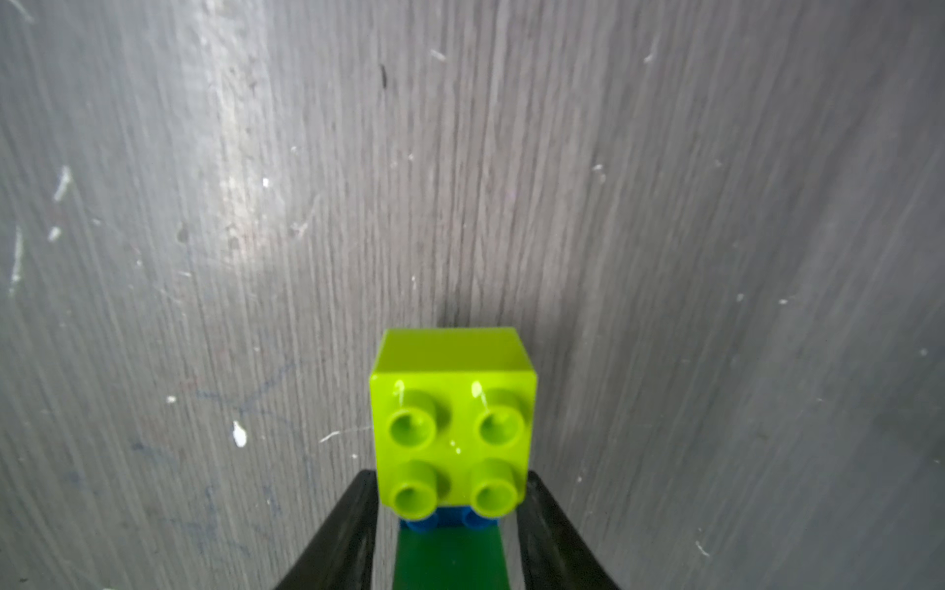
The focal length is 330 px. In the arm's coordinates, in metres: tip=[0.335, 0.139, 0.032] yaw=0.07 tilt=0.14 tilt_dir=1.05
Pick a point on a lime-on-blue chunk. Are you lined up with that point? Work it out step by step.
Lime-on-blue chunk: at (453, 408)
Going straight down, the gripper lands at: (454, 431)
Offset right in the image ≈ -0.003 m
Offset up in the image ≈ 0.039 m
Image right, in the arm's axes = (cos(yaw), sin(yaw)) = (cos(0.07), sin(0.07)) = (0.998, 0.070)
Image up, in the arm's axes = (-sin(yaw), cos(yaw)) = (-0.070, 0.998)
Move = offset right × image right + offset up × image up = -0.003 × (0.998, 0.070) + 0.039 × (-0.070, 0.998) = (-0.006, 0.039) m
Target = tip + move = (0.335, 0.139) + (-0.006, 0.039) = (0.329, 0.178) m
Distance to move = √((-0.006)² + 0.039²) = 0.039 m
Lined up (within 0.02 m)? 0.039 ≥ 0.02, so no
